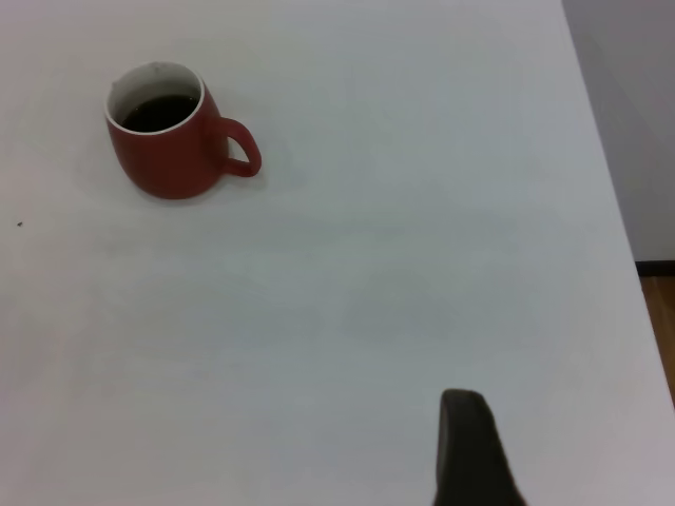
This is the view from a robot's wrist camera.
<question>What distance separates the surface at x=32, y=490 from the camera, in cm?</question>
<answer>approx. 44.8cm</answer>
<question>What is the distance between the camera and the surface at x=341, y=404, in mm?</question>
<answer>approx. 481mm</answer>
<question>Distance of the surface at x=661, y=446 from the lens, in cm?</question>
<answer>approx. 46.8cm</answer>
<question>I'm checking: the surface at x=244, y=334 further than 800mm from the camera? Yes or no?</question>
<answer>no</answer>
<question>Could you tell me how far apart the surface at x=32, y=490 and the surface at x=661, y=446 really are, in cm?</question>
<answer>approx. 44.7cm</answer>
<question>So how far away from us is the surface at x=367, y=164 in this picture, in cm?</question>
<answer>approx. 59.5cm</answer>
